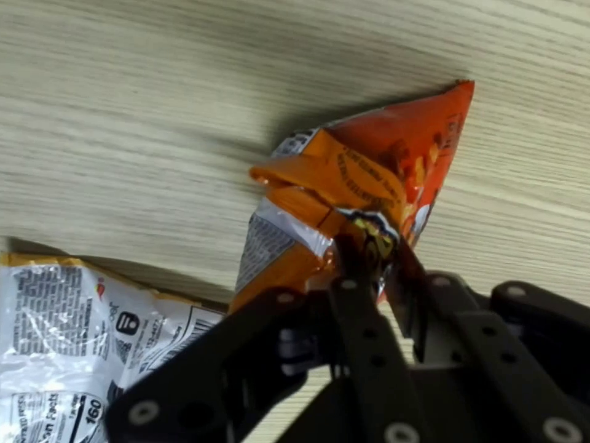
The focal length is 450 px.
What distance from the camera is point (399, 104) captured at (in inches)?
7.08

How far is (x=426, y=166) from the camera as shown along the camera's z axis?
16.5 centimetres

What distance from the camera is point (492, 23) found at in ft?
0.61

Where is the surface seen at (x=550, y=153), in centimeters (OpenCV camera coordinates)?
(13.0, -3.5, 22.9)

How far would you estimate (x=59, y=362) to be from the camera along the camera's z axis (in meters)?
0.22

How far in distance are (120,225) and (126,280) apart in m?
0.03

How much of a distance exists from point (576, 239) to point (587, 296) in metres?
0.06

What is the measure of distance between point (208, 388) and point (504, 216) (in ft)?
0.69

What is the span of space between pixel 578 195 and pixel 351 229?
171mm

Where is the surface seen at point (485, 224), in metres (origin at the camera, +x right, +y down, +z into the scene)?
(0.105, 0.002, 0.248)

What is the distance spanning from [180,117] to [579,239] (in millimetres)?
237

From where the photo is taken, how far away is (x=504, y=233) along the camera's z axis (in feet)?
0.83

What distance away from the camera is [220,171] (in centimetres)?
20.1

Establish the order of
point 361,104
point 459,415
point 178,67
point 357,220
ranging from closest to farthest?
point 459,415
point 357,220
point 178,67
point 361,104

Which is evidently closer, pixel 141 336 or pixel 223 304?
pixel 141 336

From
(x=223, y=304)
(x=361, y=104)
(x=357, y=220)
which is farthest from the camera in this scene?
(x=223, y=304)

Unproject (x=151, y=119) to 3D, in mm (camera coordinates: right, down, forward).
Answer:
(-59, -42, 183)

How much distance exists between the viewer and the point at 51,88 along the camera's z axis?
17.0 cm

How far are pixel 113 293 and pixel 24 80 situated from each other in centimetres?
9.7

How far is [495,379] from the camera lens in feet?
0.27

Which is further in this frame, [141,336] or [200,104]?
[141,336]

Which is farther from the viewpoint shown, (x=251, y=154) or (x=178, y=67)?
(x=251, y=154)

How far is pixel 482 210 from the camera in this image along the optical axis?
0.24m
